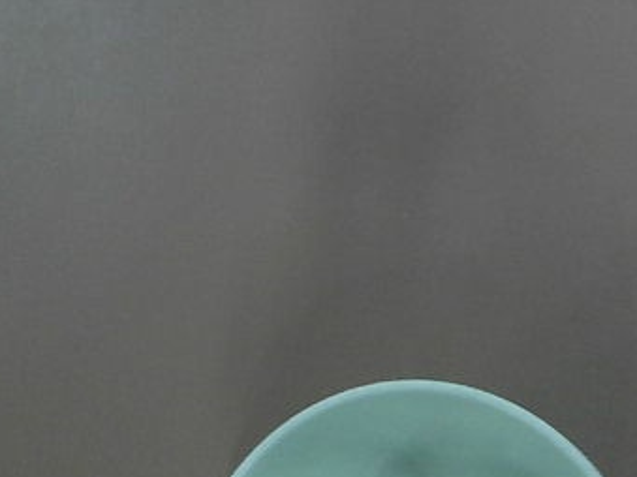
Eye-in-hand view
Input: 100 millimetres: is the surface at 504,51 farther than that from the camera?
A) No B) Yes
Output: B
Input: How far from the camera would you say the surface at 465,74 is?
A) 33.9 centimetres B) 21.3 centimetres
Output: A
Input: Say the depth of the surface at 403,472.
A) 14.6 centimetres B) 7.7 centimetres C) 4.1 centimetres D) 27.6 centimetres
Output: D
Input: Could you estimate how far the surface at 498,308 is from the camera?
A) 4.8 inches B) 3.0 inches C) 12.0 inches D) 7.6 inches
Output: C
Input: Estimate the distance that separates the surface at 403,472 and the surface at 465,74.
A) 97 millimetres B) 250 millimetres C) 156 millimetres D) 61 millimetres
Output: C
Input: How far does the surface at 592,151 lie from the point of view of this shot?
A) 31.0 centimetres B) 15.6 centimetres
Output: A
